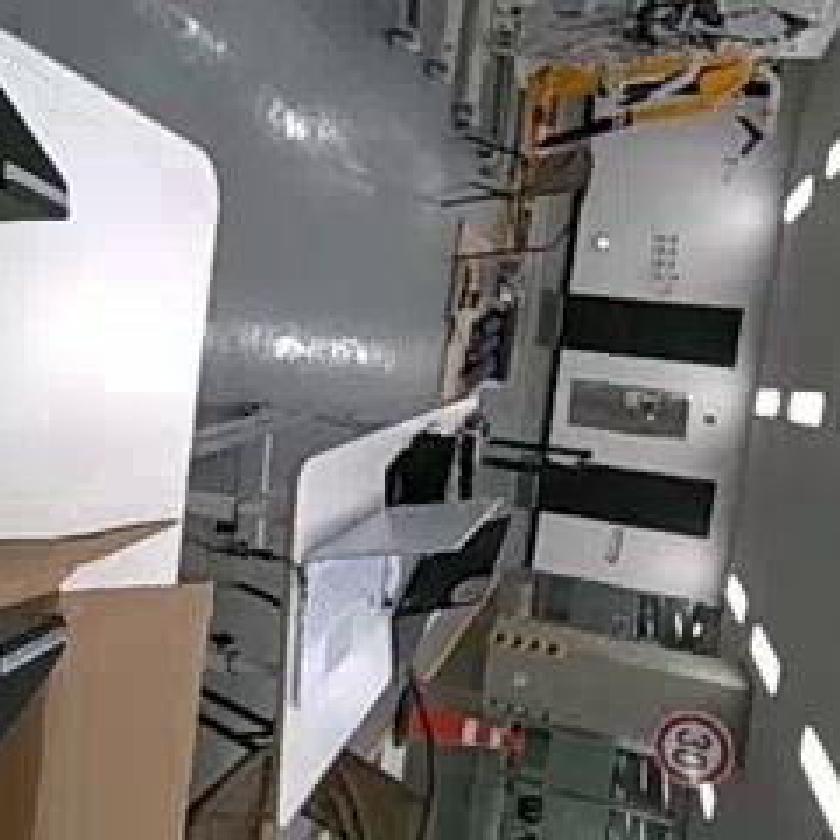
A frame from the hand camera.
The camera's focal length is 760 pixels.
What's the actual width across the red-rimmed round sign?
1.5 ft
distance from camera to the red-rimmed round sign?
15.7 ft
